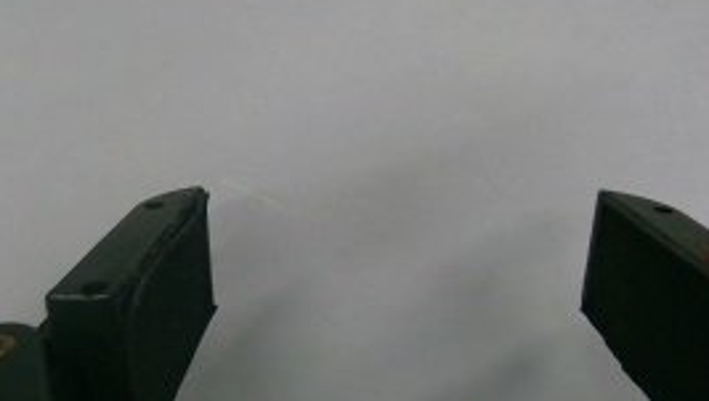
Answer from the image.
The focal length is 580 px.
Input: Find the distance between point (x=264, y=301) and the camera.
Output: ~12.2 cm
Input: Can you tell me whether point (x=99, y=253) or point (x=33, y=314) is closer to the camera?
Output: point (x=99, y=253)
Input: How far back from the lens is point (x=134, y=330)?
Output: ~6.6 cm
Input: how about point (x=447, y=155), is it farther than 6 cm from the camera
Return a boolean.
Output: true
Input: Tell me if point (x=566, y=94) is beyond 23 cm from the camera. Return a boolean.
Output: false
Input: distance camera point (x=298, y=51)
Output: ~15.0 cm
